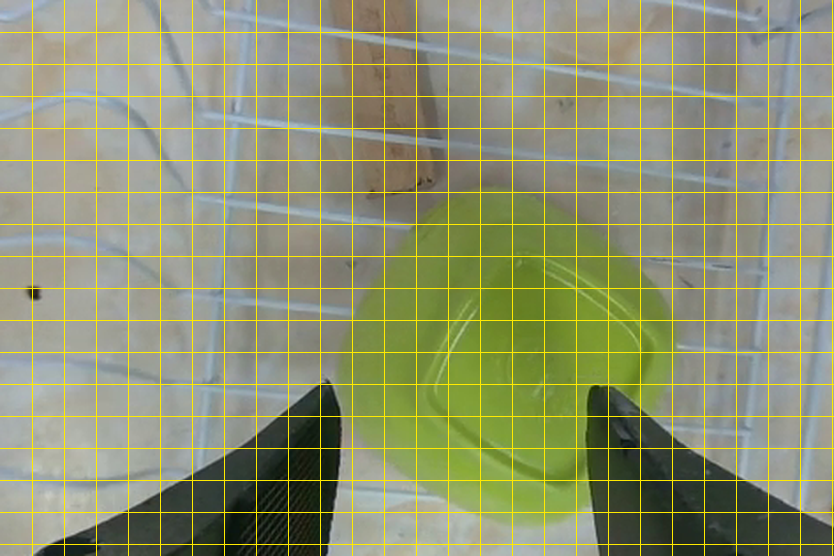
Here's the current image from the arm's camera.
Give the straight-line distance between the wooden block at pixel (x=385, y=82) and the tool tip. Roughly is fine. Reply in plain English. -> From the fingertips, the distance to the wooden block at pixel (x=385, y=82) comes to 6 inches.
